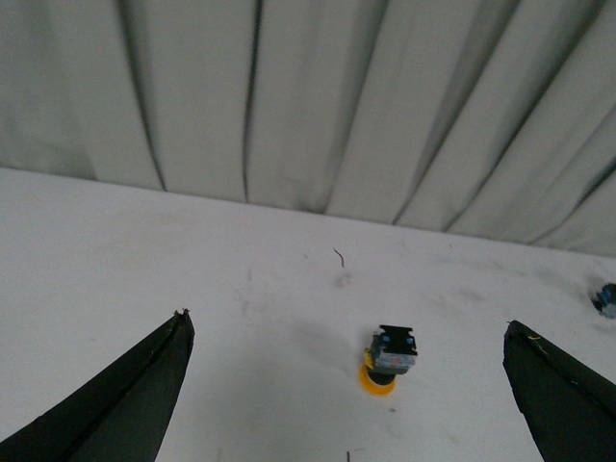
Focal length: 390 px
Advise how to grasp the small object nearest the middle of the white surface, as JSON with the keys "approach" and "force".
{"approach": "from above, with the fingers on opposite sides of the dark top", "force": "gentle"}

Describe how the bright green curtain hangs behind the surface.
The curtain isn't bright green but a pale grey, and it hangs in vertical folds.

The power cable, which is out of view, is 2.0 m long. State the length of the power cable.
The power cable is 2.0 m long.

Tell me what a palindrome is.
A palindrome is a word or phrase that reads the same forwards and backwards, such as "level".

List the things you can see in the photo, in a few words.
Pale curtain, white surface, small dark objects, gripper fingers

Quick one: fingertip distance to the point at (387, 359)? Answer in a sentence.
The straight-line distance between the gripper tips and the point at (387, 359) is 26.4 cm.

